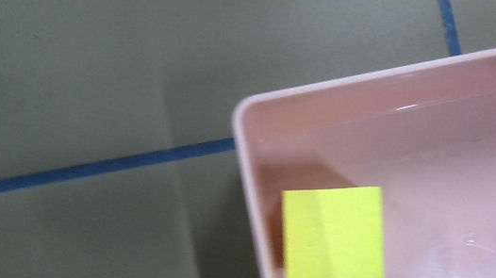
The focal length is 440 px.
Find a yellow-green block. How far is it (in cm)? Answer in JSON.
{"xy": [333, 225], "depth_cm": 28.4}
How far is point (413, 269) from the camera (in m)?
0.346
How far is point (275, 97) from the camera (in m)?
0.243
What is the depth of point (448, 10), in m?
0.356
